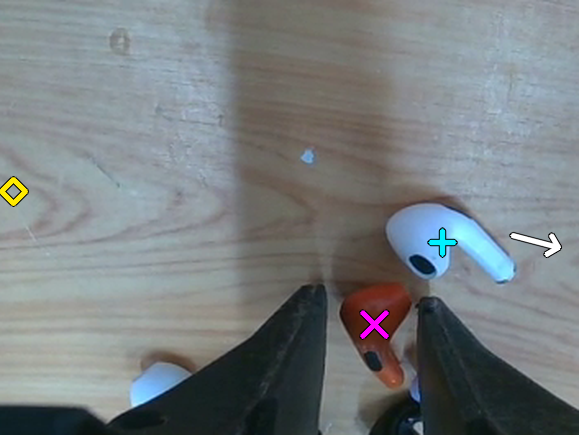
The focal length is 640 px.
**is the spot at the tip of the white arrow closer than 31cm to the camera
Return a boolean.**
true

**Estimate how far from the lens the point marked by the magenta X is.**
Close to 14.4cm.

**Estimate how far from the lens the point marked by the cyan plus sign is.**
The camera is 13.0cm from the point marked by the cyan plus sign.

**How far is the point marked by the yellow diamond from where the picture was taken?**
Somewhere near 14.0cm.

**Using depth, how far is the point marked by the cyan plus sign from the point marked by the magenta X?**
That's roughly 2.7cm.

